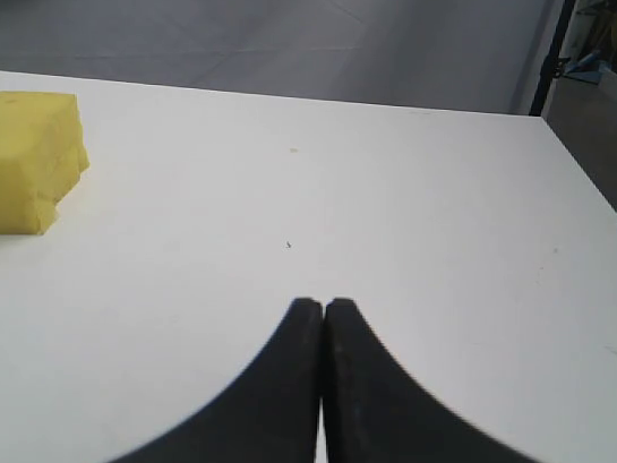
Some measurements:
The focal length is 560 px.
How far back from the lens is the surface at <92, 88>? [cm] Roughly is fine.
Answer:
64 cm or so.
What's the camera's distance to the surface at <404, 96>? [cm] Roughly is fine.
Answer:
115 cm from the camera.
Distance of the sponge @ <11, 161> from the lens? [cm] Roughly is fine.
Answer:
Roughly 38 cm.
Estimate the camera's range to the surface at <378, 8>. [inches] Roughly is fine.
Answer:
Roughly 42 in from the viewpoint.
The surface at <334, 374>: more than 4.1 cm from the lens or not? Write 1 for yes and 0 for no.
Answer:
1
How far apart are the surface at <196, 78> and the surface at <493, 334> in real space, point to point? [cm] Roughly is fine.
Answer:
I get 94 cm.
